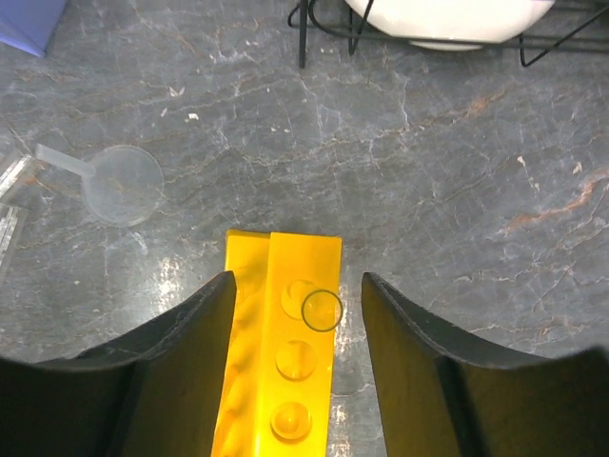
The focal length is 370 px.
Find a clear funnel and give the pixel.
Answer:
(122, 183)

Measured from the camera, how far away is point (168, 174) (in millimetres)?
290

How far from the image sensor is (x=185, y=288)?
28.4 cm

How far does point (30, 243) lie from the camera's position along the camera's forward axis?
282 millimetres

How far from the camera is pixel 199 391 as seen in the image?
0.097m

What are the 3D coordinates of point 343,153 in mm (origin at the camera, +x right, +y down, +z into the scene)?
(32, -60, 296)

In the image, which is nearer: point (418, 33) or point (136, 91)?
point (418, 33)

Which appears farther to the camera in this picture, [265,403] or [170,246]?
[170,246]

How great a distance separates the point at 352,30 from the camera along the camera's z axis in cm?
29.8

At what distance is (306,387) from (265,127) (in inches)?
7.68

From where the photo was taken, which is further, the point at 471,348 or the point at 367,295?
the point at 367,295

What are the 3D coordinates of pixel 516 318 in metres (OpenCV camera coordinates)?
(0.169, 0.070, 0.291)

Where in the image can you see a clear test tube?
(322, 309)

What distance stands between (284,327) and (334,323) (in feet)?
0.086

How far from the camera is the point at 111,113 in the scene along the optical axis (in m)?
0.292

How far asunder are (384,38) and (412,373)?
238mm

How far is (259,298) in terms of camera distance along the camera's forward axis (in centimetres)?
27.1

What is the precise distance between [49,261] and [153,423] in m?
0.270

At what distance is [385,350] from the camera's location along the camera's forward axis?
109mm
